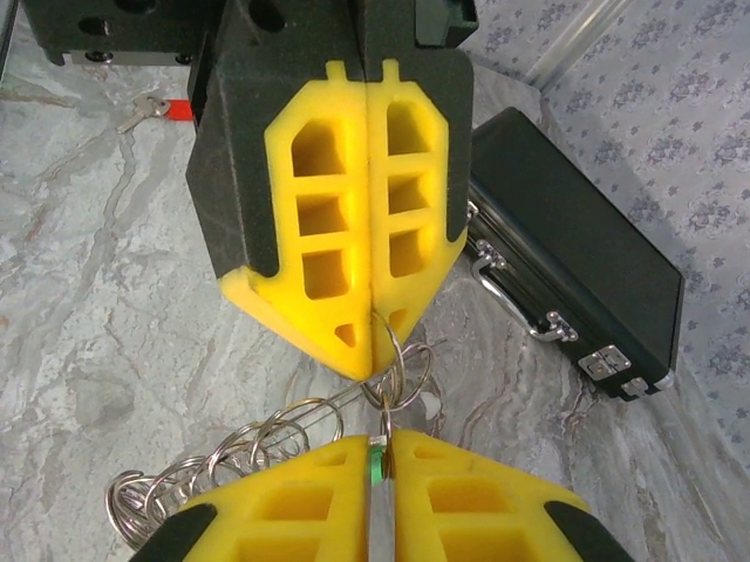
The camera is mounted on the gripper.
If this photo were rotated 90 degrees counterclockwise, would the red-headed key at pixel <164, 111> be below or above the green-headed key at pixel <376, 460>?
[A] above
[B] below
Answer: B
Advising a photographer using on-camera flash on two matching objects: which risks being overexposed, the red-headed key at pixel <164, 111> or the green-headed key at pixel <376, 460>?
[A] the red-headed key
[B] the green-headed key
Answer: B
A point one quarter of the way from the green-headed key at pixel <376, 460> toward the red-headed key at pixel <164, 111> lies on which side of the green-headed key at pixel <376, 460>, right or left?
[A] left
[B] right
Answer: A
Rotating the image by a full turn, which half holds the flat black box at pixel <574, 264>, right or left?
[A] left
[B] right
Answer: B
